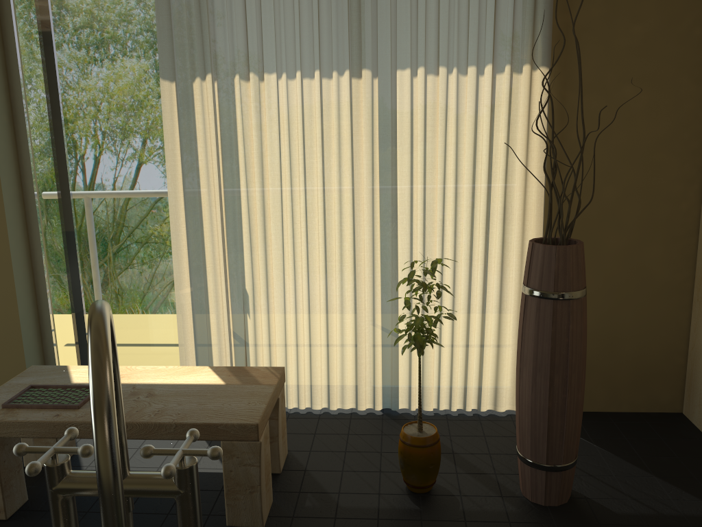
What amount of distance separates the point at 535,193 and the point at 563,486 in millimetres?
1239

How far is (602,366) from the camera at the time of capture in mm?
2922

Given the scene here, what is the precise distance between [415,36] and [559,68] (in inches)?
25.5

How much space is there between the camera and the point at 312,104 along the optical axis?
8.96 feet

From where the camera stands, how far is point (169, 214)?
289 cm

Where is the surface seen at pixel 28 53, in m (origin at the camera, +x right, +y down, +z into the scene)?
(-1.59, -0.99, 2.99)

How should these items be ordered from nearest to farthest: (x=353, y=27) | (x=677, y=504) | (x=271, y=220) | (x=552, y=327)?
(x=552, y=327) → (x=677, y=504) → (x=353, y=27) → (x=271, y=220)

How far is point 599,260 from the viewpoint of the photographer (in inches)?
111

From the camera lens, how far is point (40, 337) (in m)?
3.27

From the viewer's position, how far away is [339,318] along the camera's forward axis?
2936 mm

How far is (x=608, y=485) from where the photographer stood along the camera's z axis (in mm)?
2358

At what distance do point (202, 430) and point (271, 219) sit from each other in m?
1.10

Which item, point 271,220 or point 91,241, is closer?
point 271,220

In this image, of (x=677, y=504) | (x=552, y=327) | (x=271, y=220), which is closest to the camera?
(x=552, y=327)

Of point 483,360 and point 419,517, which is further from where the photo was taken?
point 483,360

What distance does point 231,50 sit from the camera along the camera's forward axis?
107 inches

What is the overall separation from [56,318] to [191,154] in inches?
48.9

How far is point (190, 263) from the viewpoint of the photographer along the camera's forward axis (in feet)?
9.65

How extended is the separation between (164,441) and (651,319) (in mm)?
2335

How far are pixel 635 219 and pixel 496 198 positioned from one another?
2.11 feet

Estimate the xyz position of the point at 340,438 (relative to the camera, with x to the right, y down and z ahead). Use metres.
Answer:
(-0.05, 0.84, 2.77)

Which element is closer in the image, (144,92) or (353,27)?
(353,27)

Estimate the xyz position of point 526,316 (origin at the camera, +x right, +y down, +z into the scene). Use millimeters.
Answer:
(621, 221, 2155)
